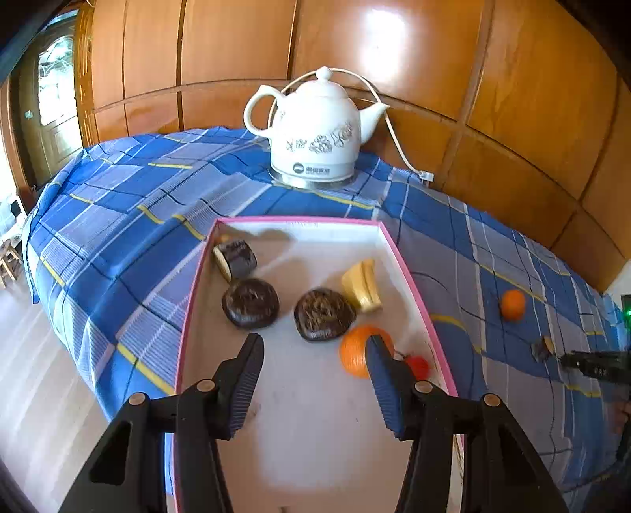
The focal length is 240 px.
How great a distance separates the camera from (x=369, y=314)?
0.214 metres

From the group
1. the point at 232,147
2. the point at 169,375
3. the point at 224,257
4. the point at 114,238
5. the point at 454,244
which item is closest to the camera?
the point at 169,375

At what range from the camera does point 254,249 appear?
25.5cm

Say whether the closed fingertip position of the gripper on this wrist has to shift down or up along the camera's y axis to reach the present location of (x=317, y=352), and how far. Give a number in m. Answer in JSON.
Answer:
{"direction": "down", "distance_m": 0.026}

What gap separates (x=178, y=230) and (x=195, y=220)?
0.092 ft

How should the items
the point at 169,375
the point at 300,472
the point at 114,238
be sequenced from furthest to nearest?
the point at 114,238, the point at 169,375, the point at 300,472

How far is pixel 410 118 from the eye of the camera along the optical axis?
39.9cm

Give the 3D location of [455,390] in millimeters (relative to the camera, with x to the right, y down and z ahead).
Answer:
(104, 84, 141)

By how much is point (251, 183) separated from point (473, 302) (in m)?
0.365

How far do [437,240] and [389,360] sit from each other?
27.8 cm

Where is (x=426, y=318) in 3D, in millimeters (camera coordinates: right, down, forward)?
(94, 36, 185)

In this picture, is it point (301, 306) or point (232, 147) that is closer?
point (301, 306)

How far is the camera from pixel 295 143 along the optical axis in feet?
1.047

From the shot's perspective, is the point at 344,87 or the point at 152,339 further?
the point at 344,87

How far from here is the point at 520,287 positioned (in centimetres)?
28.6

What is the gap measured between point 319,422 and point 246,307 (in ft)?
0.331

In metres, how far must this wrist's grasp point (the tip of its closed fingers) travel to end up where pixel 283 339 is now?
0.065

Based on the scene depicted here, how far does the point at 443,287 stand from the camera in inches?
9.15

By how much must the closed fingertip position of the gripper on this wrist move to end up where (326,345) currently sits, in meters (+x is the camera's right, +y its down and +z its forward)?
(0.010, 0.022, 0.059)

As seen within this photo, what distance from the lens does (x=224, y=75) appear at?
0.442m

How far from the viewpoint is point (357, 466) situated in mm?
126

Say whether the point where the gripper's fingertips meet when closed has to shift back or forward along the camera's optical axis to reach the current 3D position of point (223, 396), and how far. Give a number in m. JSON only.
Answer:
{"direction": "back", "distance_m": 0.060}

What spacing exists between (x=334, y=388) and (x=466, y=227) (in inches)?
14.56

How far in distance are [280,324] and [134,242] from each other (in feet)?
0.725

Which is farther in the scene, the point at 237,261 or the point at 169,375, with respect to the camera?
the point at 237,261

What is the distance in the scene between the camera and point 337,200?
34.5 centimetres

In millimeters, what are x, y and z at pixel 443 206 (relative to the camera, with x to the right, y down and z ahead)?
(249, -132, 403)
